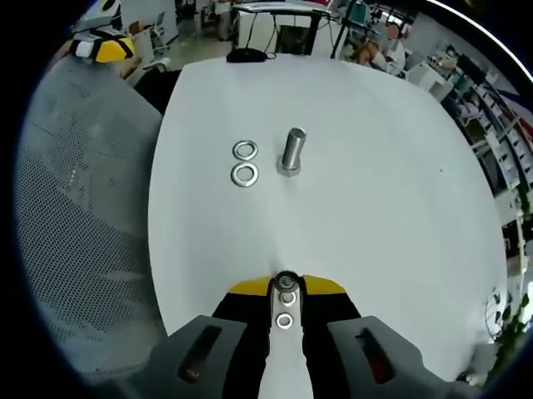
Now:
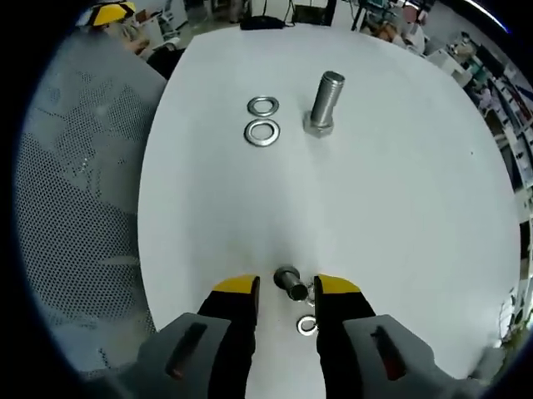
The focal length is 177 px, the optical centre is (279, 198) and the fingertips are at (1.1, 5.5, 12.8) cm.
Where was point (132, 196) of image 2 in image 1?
[132, 220]
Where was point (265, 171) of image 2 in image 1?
[248, 207]
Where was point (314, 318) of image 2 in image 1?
[289, 315]
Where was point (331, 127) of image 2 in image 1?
[299, 169]
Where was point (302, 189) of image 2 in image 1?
[276, 220]
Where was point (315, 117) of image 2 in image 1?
[285, 162]
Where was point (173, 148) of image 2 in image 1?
[174, 186]
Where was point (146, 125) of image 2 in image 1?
[146, 158]
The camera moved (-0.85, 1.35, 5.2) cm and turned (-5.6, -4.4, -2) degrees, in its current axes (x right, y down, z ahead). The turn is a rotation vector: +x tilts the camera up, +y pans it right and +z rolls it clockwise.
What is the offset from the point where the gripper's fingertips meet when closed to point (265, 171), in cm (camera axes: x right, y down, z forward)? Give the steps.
Match in image 1: (248, 207)
Lens distortion: small
Corrected for the turn = (248, 207) rotated by (5.6, 4.4, 2) degrees = (262, 189)
Disparity in y = 189 - 171 = 18 px
Pixels from centre = 189 - 198 = -9 px
Depth = (focal length × move down - pixels from centre × move ahead) / disparity = (177 × 1.35 - (-9) × 5.2) / 18 = (238.95 - (-46.8)) / 18 = 285.75 / 18 = 15.9 cm
Right of the camera = (x - centre x) × depth / focal length = (265 - 279) × 15.9 / 177 = -1.3 cm
Down from the camera = (y - centre y) × depth / focal length = (171 - 198) × 15.9 / 177 = -2.4 cm
From the fingertips = (right, down, depth) - fingertips = (-1.3, -2.4, 15.9) - (1.1, 5.5, 12.8) = (-2.4, -7.9, 3.1) cm
Would closing now pinch that exact spot? no
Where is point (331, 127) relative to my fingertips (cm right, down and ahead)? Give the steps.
Match in image 1: (299, 169)
Lens distortion: too large to triangulate
Depth by eye ≈ 16.3 cm
Right of the camera ≈ 5.3 cm
Down from the camera ≈ -7.2 cm
From the fingertips = (right, down, depth) - fingertips = (5.3, -7.2, 16.3) - (1.1, 5.5, 12.8) = (4.2, -12.7, 3.5) cm
Would closing now pinch that exact spot? no
